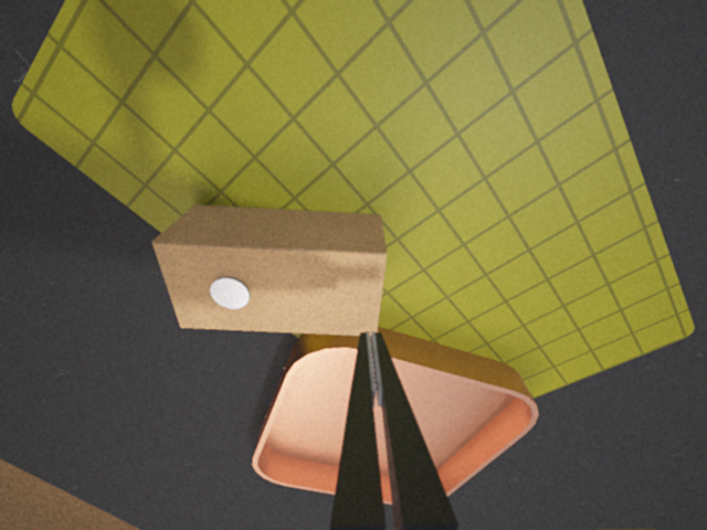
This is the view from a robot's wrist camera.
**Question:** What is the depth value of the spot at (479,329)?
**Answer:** 0.267 metres

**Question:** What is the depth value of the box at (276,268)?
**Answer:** 0.171 metres

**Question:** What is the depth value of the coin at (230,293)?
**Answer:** 0.178 metres

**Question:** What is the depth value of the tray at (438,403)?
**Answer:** 0.319 metres

